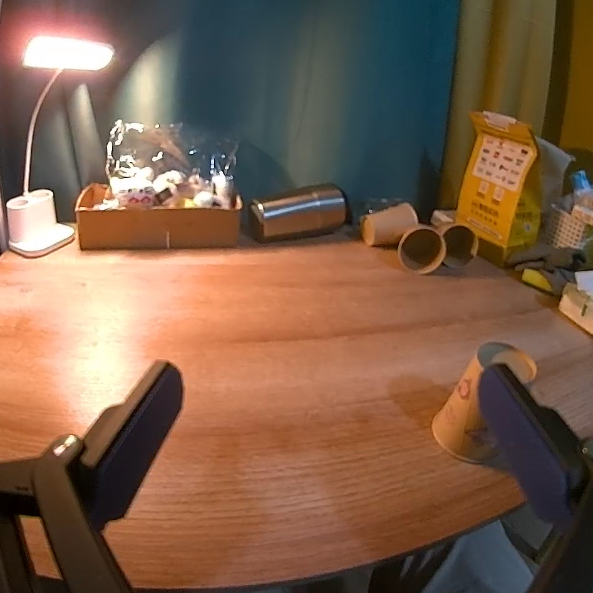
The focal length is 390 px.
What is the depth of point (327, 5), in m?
0.550
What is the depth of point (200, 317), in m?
0.407
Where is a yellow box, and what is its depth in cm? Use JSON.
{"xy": [501, 186], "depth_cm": 61.8}
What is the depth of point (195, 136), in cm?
58.0
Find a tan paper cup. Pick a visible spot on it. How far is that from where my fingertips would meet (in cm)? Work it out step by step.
Where the fingertips would meet: at (327, 365), depth ≈ 13.1 cm
Tan paper cup: at (386, 226), depth ≈ 64.2 cm
Ahead = object depth − fingertip depth = 64.2 − 13.1 = 51.1 cm
Right of the fingertips ≈ 9.9 cm
Down from the fingertips ≈ -10.0 cm
Total distance = √(ahead² + right² + down²) = √(51.1² + 9.9² + (-10.0)²) = 53.0 cm
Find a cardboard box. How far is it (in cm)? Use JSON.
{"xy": [157, 226], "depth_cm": 52.4}
